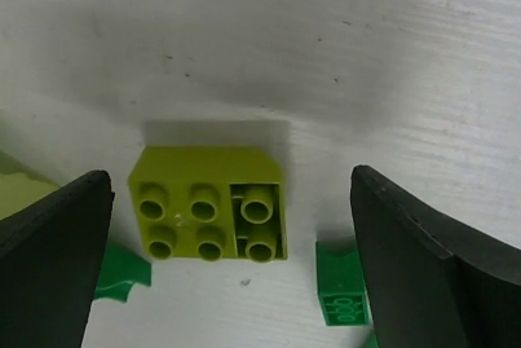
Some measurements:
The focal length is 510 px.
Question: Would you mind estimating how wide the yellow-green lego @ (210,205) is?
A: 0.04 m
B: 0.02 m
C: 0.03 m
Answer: A: 0.04 m

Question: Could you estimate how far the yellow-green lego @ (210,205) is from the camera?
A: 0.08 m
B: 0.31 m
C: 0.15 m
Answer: C: 0.15 m

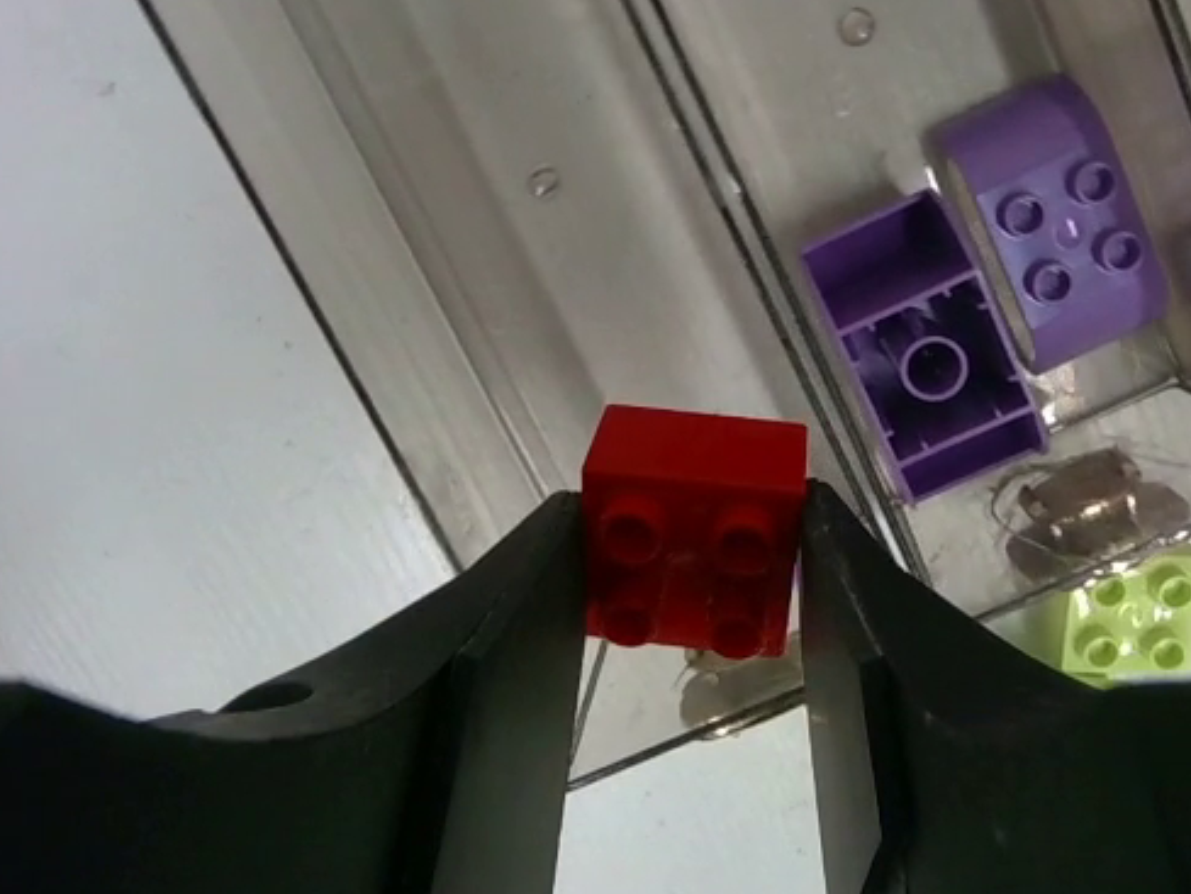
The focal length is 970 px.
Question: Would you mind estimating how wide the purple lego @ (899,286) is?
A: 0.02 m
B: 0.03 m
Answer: B: 0.03 m

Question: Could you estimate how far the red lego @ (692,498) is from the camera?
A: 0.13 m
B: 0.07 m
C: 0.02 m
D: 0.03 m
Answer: A: 0.13 m

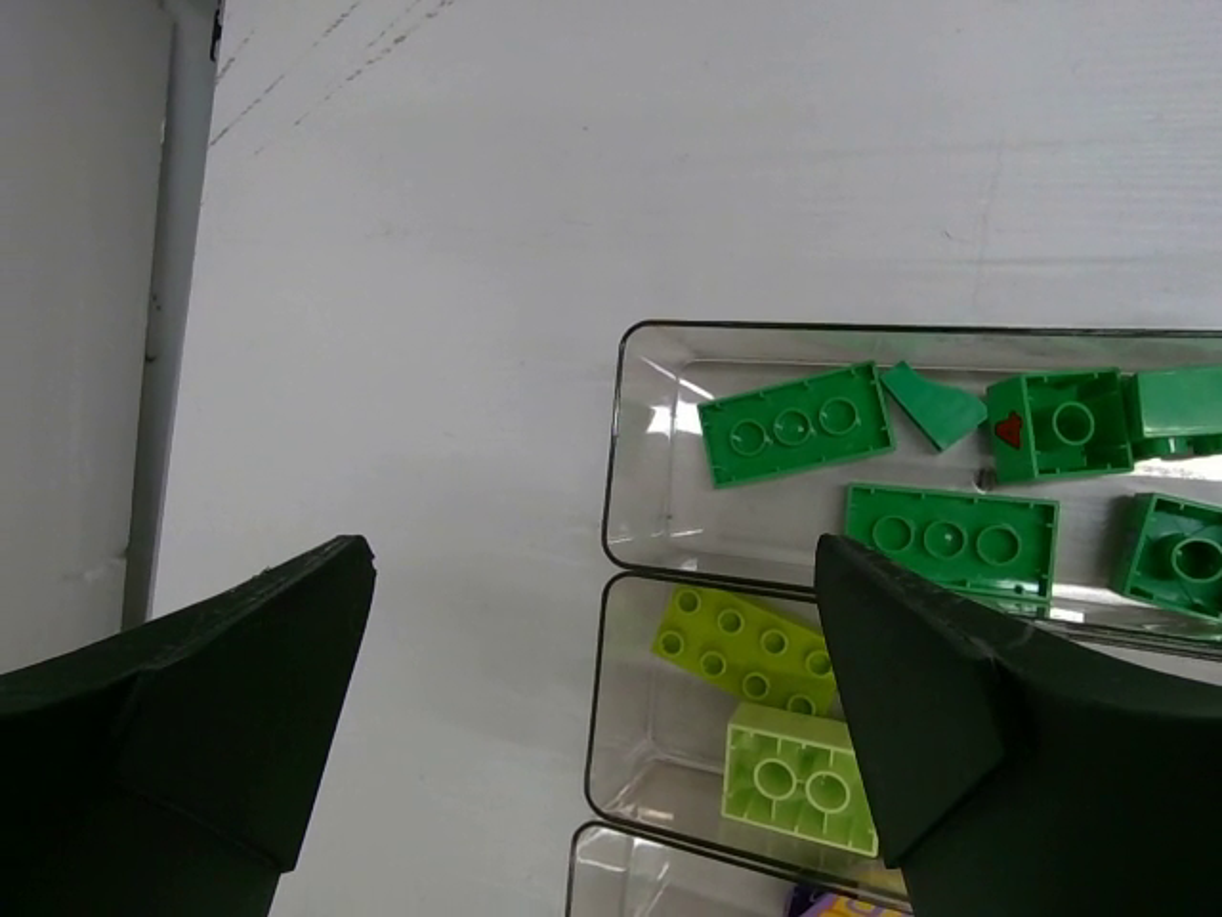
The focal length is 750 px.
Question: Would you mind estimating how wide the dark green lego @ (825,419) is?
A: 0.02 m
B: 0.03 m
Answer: B: 0.03 m

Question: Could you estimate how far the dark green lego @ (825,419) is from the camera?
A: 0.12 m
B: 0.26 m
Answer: B: 0.26 m

